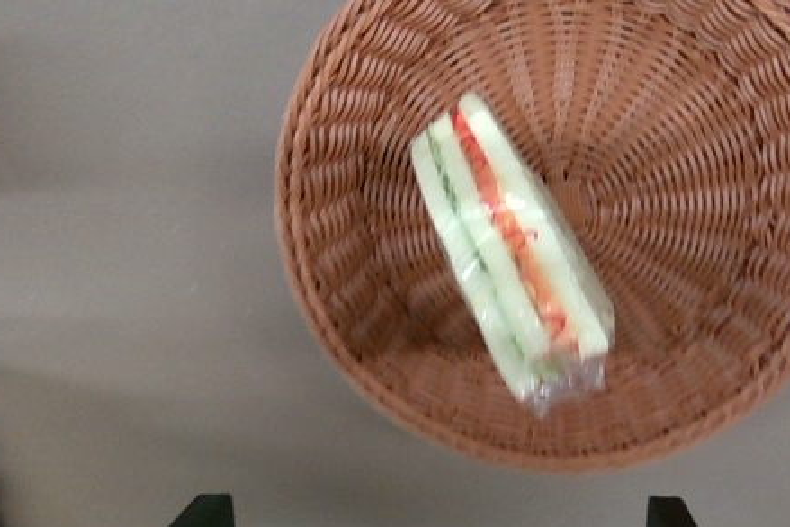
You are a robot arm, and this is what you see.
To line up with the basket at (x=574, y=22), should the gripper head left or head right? Right.
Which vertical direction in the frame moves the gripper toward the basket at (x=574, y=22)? Up.
